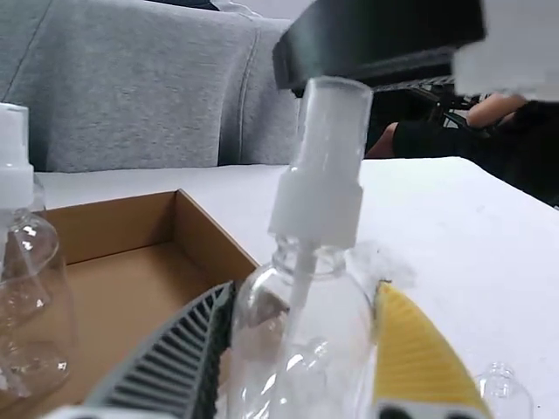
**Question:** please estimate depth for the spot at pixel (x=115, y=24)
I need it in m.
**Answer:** about 0.368 metres

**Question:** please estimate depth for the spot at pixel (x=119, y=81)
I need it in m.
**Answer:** about 0.392 metres

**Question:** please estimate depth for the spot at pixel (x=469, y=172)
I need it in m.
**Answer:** about 0.663 metres

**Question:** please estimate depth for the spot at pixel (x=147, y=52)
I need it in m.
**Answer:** about 0.392 metres

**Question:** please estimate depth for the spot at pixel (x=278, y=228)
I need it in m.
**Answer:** about 0.107 metres

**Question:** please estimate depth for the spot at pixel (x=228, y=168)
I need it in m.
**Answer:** about 0.504 metres

